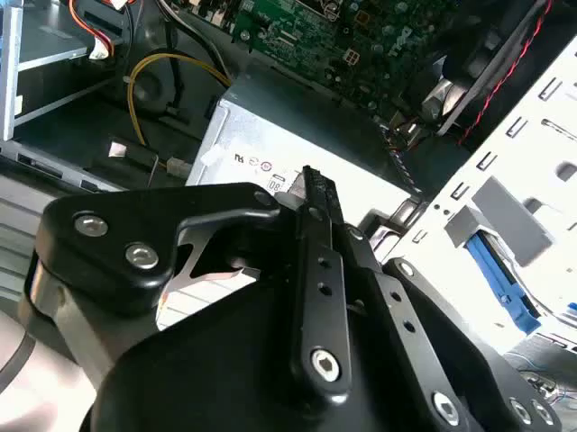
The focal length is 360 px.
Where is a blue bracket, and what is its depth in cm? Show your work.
Location: (506, 287)
Edge pixels: (493, 290), (513, 276)
Size in pixels = sqrt((513 - 493)**2 + (290 - 276)**2) = 24 px
True size ~ 2.1 cm
Depth = focal length * true size / size in pixels = 360 * 2.1 / 24 = 31.5 cm
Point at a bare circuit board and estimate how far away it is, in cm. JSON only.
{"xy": [361, 49], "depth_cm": 30.7}
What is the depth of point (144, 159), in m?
0.226
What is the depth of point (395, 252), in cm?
23.4
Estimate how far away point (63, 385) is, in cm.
41.0
